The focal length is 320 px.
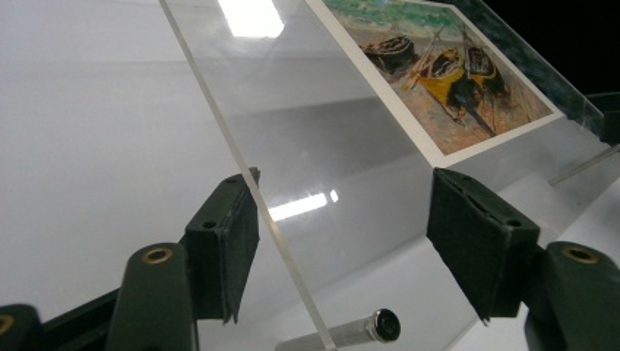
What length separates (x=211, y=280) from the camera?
0.070m

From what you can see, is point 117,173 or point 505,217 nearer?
point 505,217

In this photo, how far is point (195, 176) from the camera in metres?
0.170

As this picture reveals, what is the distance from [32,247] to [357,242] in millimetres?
145

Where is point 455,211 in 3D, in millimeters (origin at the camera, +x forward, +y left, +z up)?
(86, -40, -10)

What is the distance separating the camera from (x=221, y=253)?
0.069 meters

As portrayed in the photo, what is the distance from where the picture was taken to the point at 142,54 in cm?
22.3

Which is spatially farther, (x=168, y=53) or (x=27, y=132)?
(x=168, y=53)

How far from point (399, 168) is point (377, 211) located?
49 millimetres

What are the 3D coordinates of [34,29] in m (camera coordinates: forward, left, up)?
(0.202, 0.176, 0.093)

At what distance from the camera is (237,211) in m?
0.079

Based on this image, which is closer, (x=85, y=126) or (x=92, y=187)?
(x=92, y=187)

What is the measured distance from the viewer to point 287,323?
135mm

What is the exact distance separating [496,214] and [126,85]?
0.211m

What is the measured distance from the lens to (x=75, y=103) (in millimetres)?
175

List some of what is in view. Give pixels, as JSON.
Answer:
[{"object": "sheet", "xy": [315, 146]}, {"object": "metal pin", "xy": [369, 328]}]

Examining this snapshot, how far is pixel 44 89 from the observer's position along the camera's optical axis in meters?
0.174

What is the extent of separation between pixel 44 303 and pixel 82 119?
0.099m
